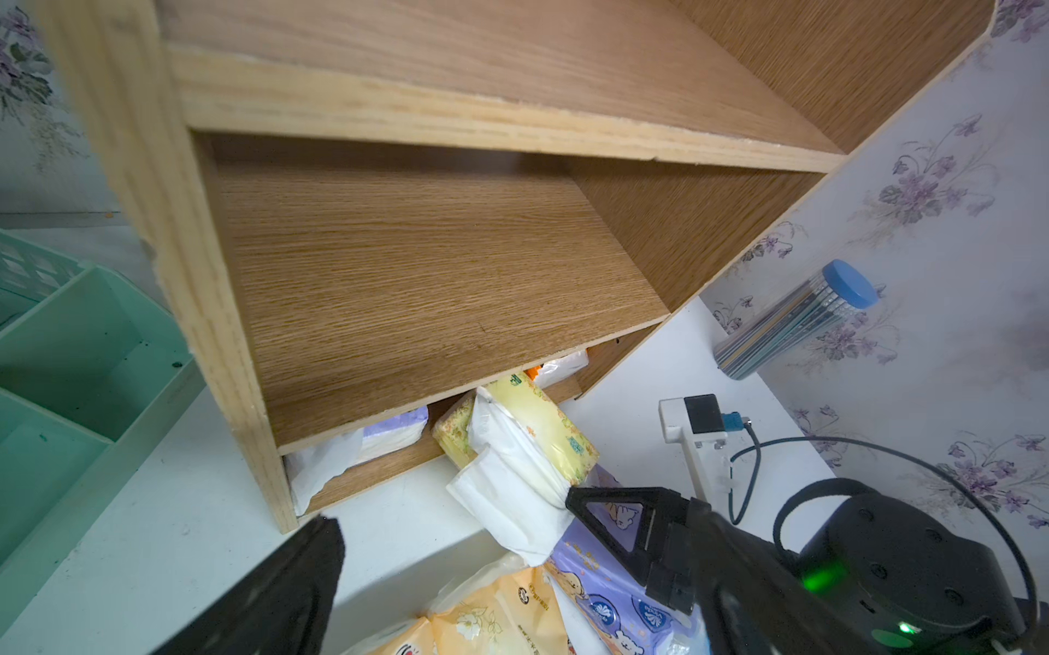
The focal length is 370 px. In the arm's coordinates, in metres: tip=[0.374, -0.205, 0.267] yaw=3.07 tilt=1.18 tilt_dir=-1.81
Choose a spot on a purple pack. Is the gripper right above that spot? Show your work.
Purple pack: at (639, 626)
Where the gripper would land: (387, 603)
Error right in the picture ≈ 0.172 m
Error up in the picture ≈ -0.013 m
Picture right, in the arm's axes = (cos(yaw), sin(yaw)) = (cos(3.07), sin(3.07)) = (-0.997, 0.072)
Picture up, in the arm's axes = (-sin(yaw), cos(yaw)) = (-0.072, -0.997)
Move = error right · picture right + error up · picture up = 0.172 · (-0.997, 0.072) + (-0.013) · (-0.072, -0.997) = (-0.171, 0.025) m
Target = tip + move = (0.374, -0.205) + (-0.171, 0.025) = (0.203, -0.180) m
Distance to move = √((-0.171)² + 0.025²) = 0.173 m
Lined up (within 0.02 m)? 0.173 ≥ 0.02, so no
